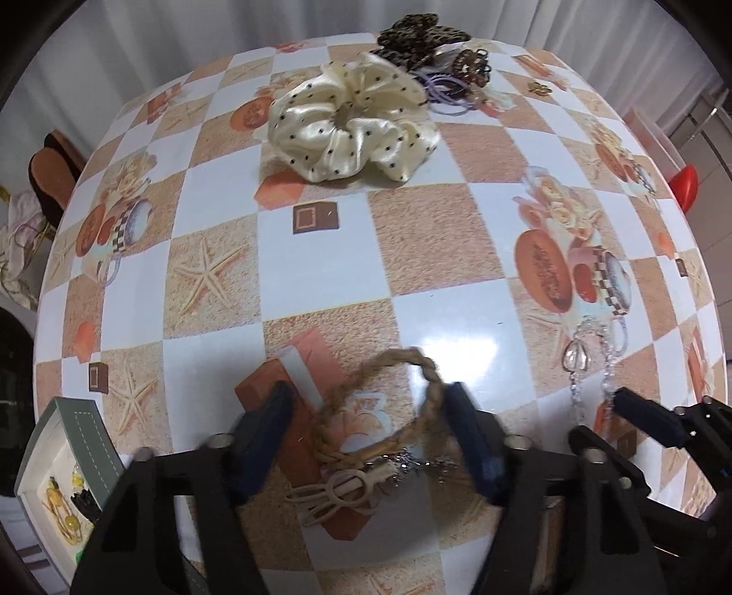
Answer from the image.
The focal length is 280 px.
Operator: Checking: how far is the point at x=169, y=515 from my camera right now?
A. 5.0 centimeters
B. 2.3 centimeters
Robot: A.
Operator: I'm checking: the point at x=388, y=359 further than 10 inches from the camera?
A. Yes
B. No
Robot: B.
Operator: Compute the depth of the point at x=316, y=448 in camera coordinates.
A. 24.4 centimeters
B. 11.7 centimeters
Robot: B.
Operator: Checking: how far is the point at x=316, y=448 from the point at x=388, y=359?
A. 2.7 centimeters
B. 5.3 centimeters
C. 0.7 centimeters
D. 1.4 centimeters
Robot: B.
